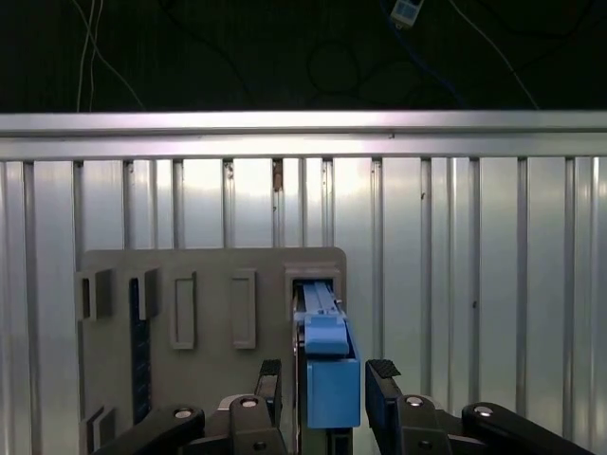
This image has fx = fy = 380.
1. Estimate depth: the disk at 331,327. In meters, please. Leave out the unit.
0.147
2. Which is closer to the camera if you compare the point at 141,57 and the point at 90,353?
point at 90,353
3. Which one's nearer, the point at 297,85 or the point at 573,218?
point at 573,218
